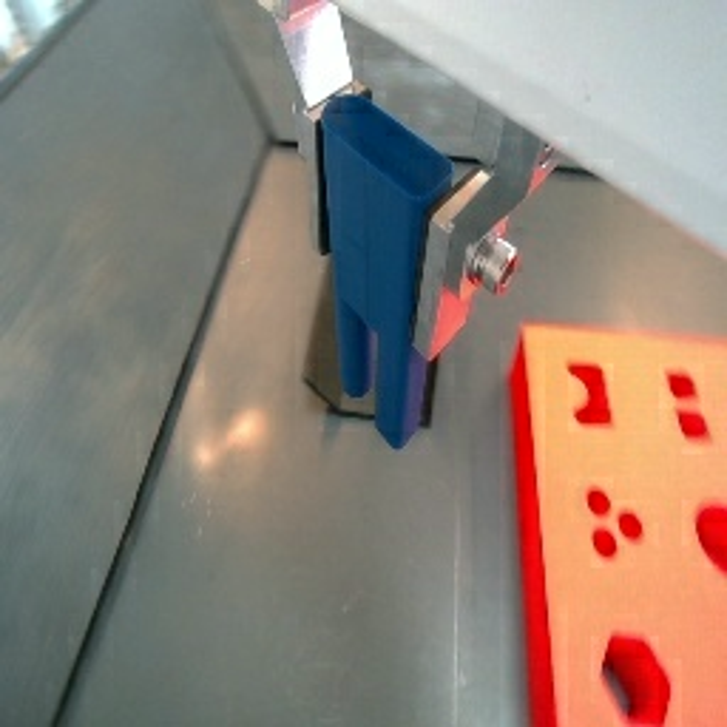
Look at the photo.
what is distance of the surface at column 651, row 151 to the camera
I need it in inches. Depth: 2.4 in.
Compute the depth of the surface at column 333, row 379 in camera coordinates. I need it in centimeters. Around 38.0 cm.
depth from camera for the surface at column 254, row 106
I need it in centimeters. Roughly 56.8 cm.
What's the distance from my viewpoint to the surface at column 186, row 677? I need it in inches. Its depth is about 11.6 in.
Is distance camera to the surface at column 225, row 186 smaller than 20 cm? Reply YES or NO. NO.
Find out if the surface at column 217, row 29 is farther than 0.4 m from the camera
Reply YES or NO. YES.
